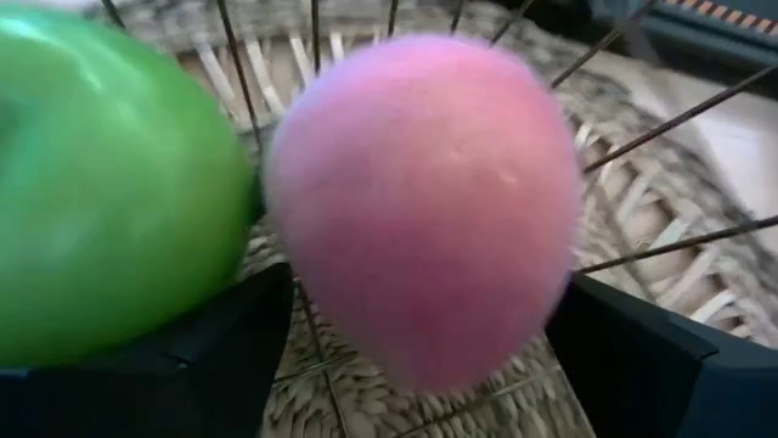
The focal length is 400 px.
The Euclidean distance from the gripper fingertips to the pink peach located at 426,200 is 5 cm.
